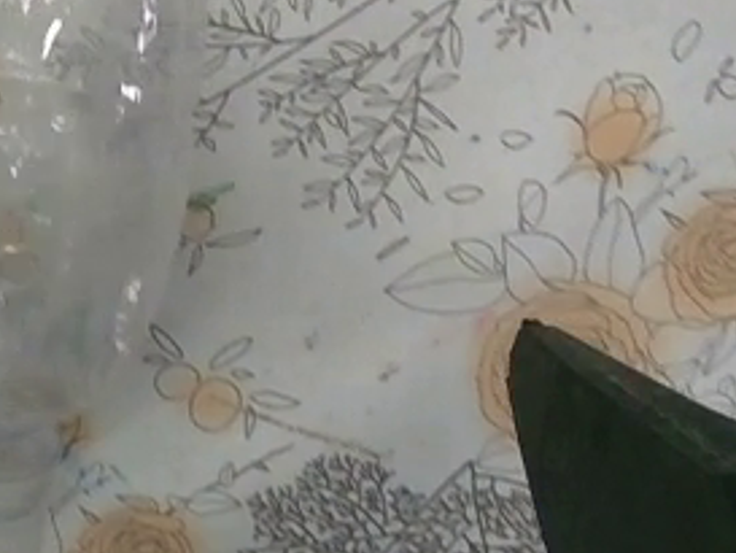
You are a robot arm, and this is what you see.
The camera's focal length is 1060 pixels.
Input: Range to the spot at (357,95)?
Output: 22.0 cm
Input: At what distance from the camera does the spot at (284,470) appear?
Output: 24.2 cm
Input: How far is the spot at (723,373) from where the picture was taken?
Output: 24.8 cm
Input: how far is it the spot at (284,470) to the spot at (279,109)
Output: 8.2 cm
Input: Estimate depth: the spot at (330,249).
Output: 22.8 cm
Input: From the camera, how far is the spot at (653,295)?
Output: 24.1 cm
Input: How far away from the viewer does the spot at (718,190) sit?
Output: 23.6 cm
